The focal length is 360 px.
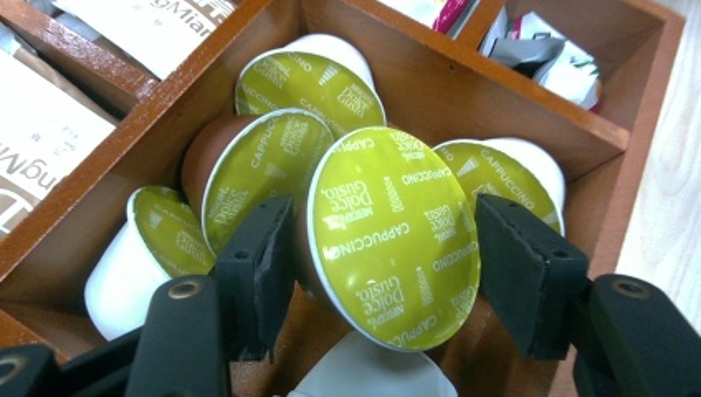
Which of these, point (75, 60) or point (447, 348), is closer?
point (75, 60)

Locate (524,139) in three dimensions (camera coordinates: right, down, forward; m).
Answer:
(0.061, -0.021, 0.125)

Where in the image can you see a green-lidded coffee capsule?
[389,237]

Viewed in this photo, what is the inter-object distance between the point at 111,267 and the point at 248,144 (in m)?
0.046

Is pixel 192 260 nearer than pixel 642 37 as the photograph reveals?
Yes

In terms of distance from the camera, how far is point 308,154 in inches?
4.32

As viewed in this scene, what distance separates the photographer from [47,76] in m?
0.109

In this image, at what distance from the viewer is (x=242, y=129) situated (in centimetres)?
10.2

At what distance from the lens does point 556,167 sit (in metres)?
0.119

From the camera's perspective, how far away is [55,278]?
90 millimetres

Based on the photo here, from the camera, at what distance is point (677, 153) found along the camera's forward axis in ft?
0.569

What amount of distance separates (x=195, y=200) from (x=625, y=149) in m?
0.129

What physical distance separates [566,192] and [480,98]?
0.046 metres

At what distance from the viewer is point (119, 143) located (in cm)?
9.2

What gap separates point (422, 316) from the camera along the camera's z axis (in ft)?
0.255

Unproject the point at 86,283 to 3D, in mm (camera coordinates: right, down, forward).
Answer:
(-69, 22, 94)

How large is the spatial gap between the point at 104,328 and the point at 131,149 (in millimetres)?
45
